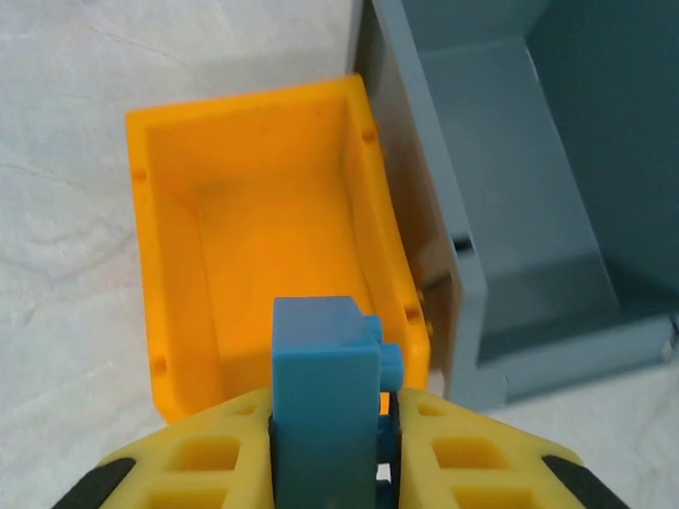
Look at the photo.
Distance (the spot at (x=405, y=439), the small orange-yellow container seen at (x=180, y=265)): 17.9 cm
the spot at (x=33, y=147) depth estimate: 27.7 cm
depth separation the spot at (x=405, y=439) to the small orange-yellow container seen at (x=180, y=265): 15.2 cm
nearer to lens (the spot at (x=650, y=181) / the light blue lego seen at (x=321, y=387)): The light blue lego seen at (x=321, y=387)
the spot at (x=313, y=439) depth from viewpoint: 7.2 cm
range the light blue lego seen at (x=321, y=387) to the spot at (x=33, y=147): 30.3 cm
